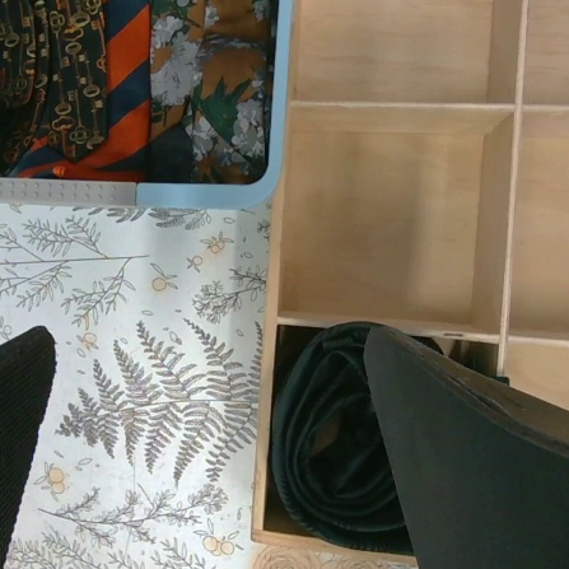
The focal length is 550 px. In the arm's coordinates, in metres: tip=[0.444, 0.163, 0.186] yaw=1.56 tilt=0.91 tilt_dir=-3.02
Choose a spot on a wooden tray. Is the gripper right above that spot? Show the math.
Wooden tray: at (511, 205)
Going straight down, the gripper lands at: (264, 307)
Gap right in the picture ≈ 0.121 m
Gap up in the picture ≈ 0.051 m
Picture right, in the arm's axes = (cos(yaw), sin(yaw)) = (cos(1.56), sin(1.56)) = (0.011, 1.000)
Picture up, in the arm's axes = (-sin(yaw), cos(yaw)) = (-1.000, 0.011)
Move = gap right × picture right + gap up × picture up = 0.121 × (0.011, 1.000) + 0.051 × (-1.000, 0.011) = (-0.050, 0.122) m
New position = tip + move = (0.444, 0.163) + (-0.050, 0.122) = (0.394, 0.285) m
Distance to move = √((-0.050)² + 0.122²) = 0.132 m
Lined up (within 0.02 m)? 0.132 ≥ 0.02, so no
